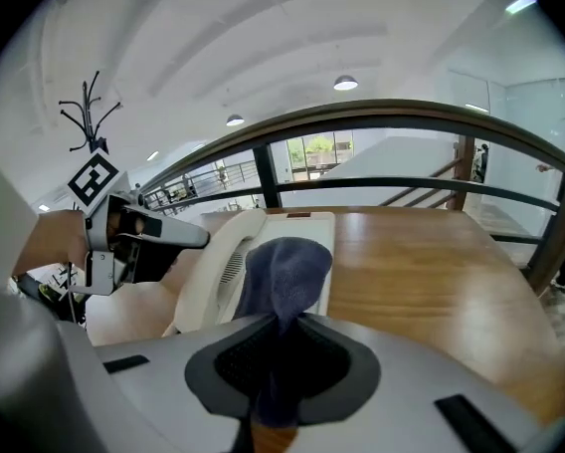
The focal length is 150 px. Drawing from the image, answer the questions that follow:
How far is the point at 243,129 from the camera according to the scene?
0.505m

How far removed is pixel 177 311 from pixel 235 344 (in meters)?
0.130

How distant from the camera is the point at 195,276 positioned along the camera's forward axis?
155 mm

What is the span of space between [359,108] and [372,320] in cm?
50.0

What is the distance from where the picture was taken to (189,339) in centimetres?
5.7

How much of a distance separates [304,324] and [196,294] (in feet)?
0.405

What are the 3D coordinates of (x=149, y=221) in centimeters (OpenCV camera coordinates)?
(-14.3, -0.8, 13.3)

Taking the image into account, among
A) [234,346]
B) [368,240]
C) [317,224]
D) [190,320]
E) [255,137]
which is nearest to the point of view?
[234,346]

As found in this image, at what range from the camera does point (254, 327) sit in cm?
7.8

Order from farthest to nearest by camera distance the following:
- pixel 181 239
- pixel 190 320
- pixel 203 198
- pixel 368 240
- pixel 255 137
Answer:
pixel 203 198
pixel 255 137
pixel 368 240
pixel 181 239
pixel 190 320

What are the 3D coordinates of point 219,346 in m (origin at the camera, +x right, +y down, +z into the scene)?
(-0.030, 0.056, 0.056)

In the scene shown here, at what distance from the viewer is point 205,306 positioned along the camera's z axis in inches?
5.20

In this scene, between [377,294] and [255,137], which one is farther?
[255,137]

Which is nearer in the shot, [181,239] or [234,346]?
[234,346]

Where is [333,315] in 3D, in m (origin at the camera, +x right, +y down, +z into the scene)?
(0.059, 0.101, 0.151)

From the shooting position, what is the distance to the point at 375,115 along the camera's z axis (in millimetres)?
340

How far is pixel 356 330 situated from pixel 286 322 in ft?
0.153

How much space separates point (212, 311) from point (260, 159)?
53.7cm

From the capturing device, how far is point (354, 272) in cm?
20.2

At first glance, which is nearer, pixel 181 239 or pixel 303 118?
pixel 181 239

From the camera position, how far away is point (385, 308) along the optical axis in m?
0.141

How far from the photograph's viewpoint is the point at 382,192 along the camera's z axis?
181.7cm

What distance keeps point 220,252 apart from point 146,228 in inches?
3.45
